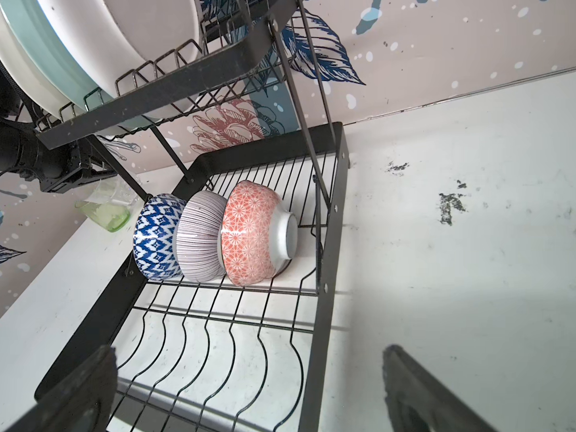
> Tell me: right or left, which direction moves the gripper toward the blue-and-white bowl @ (160, 214)?
Left
> Please indicate whether the striped bowl @ (197, 235) is to the left or right of the robot's gripper in the image.
Left
